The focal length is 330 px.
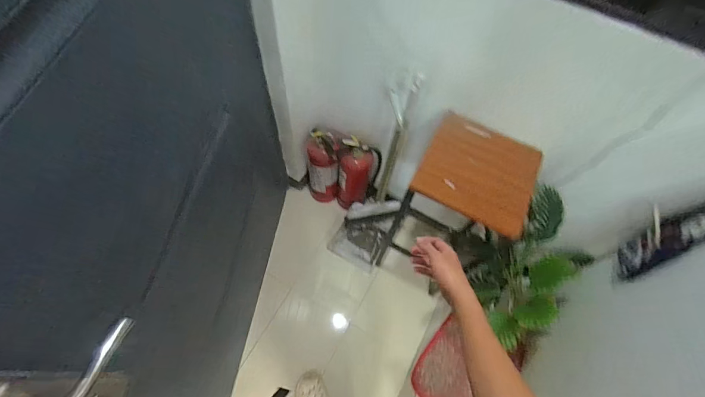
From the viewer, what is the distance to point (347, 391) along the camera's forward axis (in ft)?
4.319

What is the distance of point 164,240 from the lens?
0.653 meters

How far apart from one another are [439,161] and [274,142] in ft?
2.256

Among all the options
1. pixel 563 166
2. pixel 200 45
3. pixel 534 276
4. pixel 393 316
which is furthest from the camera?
pixel 393 316

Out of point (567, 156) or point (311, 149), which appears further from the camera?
point (311, 149)

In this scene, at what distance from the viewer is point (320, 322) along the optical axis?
55.96 inches

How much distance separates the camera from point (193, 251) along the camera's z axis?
30.70 inches

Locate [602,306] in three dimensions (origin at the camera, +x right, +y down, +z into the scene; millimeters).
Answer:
(783, 339, 1043)

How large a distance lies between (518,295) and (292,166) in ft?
3.355

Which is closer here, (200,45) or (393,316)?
(200,45)

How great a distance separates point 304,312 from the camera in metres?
1.439

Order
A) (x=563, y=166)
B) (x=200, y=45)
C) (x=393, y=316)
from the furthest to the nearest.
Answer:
(x=393, y=316), (x=563, y=166), (x=200, y=45)

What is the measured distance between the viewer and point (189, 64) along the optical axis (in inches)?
26.05

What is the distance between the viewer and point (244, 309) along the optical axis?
1.261m

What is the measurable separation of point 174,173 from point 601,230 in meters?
1.278

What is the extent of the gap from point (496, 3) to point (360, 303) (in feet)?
3.882

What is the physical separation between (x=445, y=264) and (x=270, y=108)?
89.0cm

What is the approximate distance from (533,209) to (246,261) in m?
0.968

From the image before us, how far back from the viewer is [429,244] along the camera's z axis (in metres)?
0.617

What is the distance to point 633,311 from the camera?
3.177 ft

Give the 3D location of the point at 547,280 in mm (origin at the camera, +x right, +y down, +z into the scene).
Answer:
(637, 267, 1087)

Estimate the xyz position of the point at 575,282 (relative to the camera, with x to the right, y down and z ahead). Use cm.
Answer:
(79.1, 29.9, 118.0)

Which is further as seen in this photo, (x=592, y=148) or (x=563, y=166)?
(x=563, y=166)
